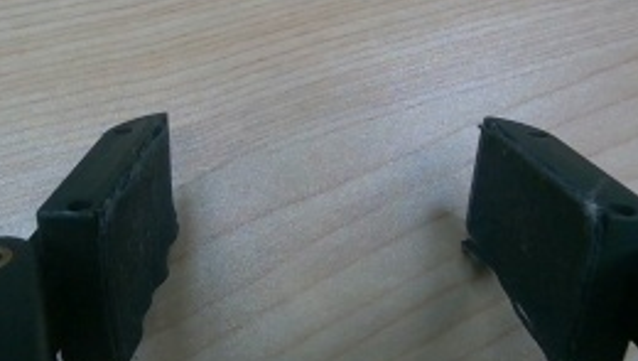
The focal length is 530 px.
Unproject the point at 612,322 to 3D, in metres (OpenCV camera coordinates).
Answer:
(0.036, 0.018, 0.071)

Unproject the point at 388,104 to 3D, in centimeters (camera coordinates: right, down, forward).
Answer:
(1.5, -1.7, 12.0)

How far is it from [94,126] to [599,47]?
119 mm

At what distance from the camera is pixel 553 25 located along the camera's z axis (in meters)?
0.133

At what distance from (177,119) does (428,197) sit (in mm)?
56

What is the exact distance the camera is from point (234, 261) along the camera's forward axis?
103mm

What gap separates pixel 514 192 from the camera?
0.082 metres

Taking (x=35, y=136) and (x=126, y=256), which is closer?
(x=126, y=256)

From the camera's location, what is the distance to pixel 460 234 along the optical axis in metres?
0.109

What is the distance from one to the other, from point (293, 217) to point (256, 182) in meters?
0.011

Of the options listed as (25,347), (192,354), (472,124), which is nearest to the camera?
(25,347)

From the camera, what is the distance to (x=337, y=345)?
0.322 ft

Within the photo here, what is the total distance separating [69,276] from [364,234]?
0.058 meters

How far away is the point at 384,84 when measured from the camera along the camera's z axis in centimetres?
12.2

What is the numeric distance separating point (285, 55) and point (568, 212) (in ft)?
0.242

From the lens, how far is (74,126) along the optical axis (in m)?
0.111

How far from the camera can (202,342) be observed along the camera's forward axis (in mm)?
96

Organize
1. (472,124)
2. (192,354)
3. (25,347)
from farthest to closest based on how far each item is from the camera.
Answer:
(472,124) → (192,354) → (25,347)

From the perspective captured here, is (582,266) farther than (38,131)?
No

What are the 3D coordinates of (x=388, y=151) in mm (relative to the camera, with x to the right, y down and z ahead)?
(15, -6, 115)

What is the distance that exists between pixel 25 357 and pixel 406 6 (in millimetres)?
114

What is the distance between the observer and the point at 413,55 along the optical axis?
0.126 m

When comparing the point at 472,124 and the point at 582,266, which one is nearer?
the point at 582,266
